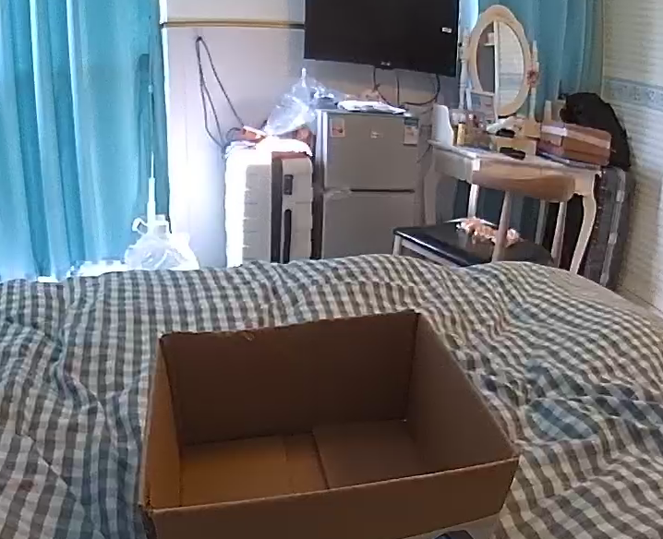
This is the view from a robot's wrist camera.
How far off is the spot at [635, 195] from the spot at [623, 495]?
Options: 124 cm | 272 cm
272 cm
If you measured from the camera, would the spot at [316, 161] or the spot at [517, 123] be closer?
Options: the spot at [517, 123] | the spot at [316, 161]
the spot at [316, 161]
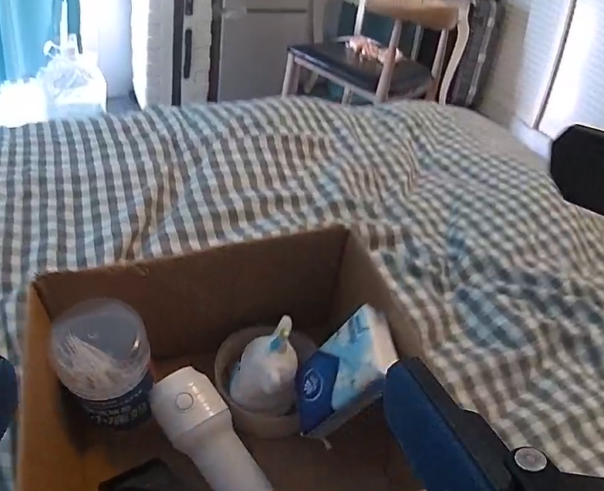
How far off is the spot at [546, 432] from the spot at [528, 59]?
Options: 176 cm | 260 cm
260 cm
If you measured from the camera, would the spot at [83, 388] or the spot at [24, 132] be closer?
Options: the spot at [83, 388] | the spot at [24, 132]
the spot at [83, 388]
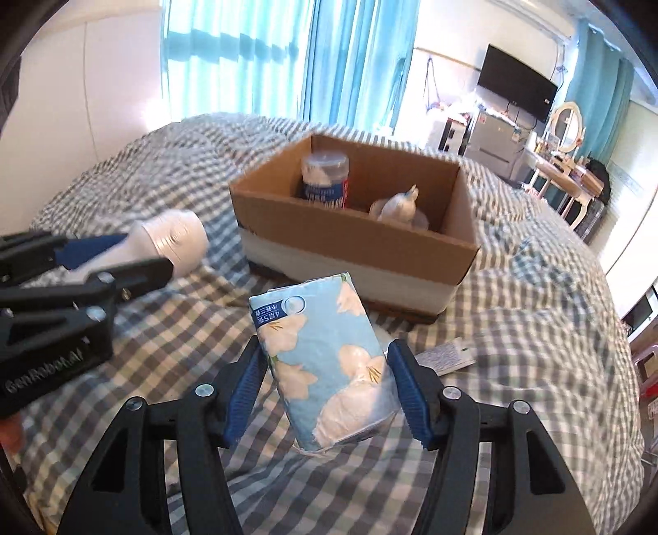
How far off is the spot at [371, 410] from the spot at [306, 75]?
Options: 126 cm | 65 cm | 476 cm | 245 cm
245 cm
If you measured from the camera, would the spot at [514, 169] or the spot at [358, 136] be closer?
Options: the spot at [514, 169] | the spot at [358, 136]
the spot at [358, 136]
